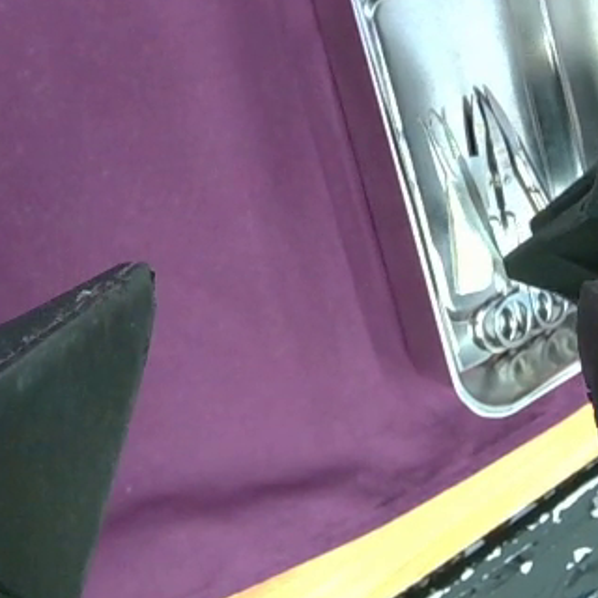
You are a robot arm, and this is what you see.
Operator: Which way to the tray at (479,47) from the tool tip, left or right?
[A] right [B] left
Robot: [A] right
Operator: Robot, how far are your fingertips from the purple cloth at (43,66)?
[A] 39.1 centimetres [B] 19.0 centimetres
Robot: [B] 19.0 centimetres
Operator: Still short of the tray after the jaws advance 10 centimetres straight ahead?
[A] No [B] Yes
Robot: [B] Yes
